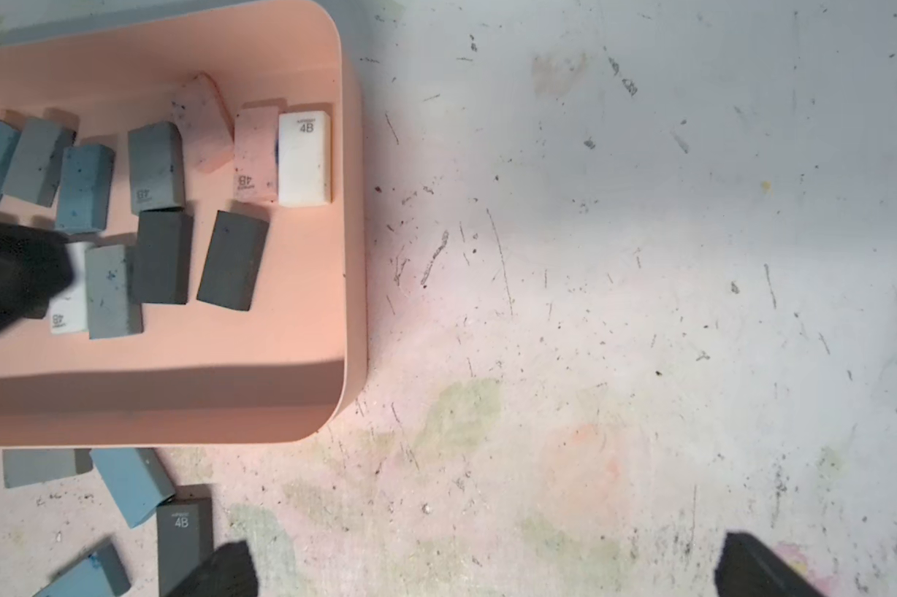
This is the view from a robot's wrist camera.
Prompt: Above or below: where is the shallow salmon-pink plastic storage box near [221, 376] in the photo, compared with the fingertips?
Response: Above

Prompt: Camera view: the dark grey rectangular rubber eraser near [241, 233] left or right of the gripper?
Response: Left

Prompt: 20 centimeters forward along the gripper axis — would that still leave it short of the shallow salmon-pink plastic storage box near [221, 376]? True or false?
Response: False

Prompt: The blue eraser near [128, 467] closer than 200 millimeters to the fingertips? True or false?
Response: False

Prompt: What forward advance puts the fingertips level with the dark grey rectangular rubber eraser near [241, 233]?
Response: ~175 millimeters

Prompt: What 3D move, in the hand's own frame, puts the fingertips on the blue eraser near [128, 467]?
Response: Left: 179 millimeters, down: 109 millimeters, forward: 122 millimeters

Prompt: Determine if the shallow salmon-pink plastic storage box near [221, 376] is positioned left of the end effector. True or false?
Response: True

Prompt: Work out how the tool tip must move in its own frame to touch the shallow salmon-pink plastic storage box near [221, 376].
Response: Left: 134 millimeters, down: 73 millimeters, forward: 147 millimeters

